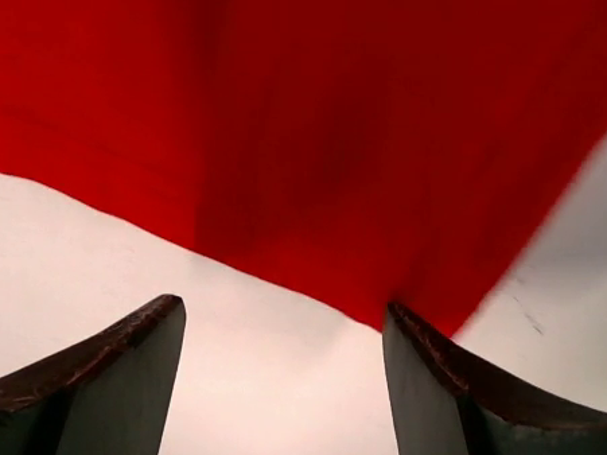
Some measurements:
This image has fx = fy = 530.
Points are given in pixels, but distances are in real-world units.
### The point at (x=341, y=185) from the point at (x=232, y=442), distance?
Straight line: 19.0 cm.

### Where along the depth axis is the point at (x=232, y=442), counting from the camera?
It's roughly 27.6 cm from the lens.

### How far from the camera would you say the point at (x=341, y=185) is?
It's roughly 14.1 cm from the lens.

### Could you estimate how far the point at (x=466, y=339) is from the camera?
Roughly 17.9 cm.

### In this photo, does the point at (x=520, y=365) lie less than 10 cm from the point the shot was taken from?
No.

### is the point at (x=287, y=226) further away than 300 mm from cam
No.

